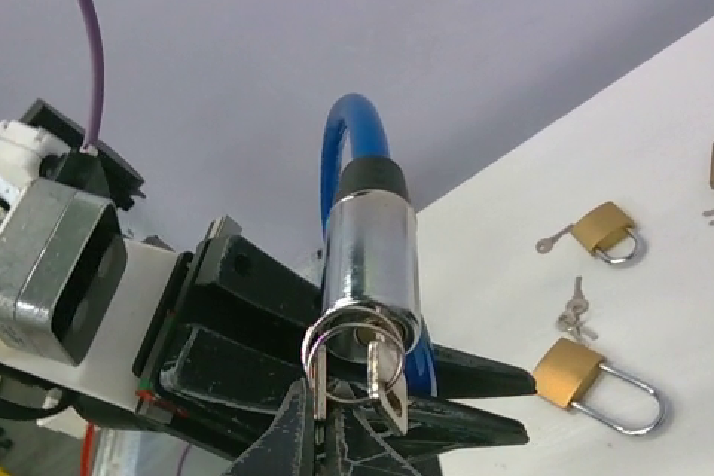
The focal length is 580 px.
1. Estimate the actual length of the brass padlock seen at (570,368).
around 4.2 inches
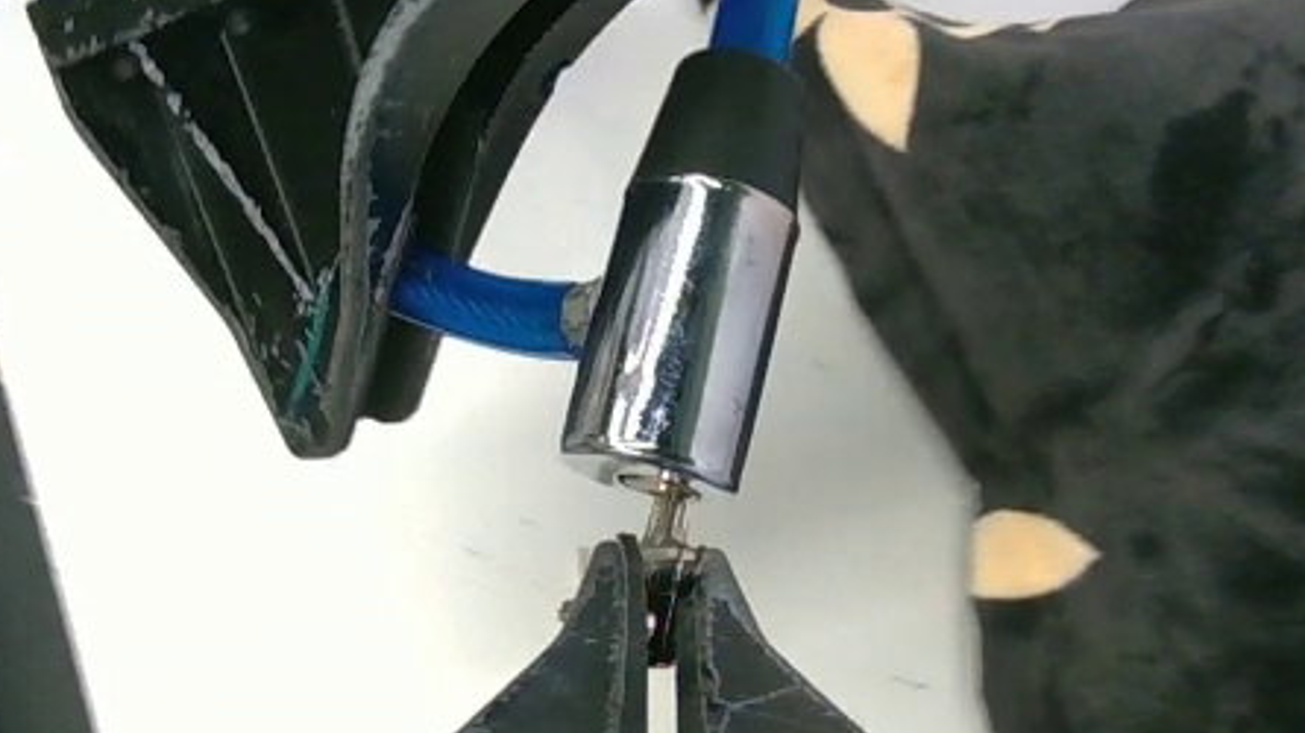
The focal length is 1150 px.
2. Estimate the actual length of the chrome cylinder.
around 1.6 inches
